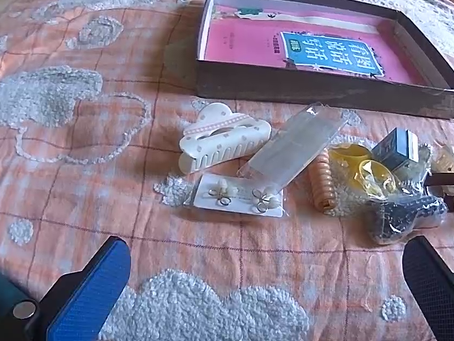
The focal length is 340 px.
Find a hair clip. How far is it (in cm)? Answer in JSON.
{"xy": [223, 136], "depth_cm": 25.0}
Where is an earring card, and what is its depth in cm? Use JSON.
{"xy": [239, 196], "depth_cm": 24.2}
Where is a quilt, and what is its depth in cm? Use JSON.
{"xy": [48, 151], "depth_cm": 24.8}
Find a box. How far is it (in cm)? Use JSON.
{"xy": [439, 101], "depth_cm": 33.2}
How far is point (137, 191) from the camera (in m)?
0.24
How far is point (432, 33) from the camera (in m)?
0.53
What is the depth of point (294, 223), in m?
0.24
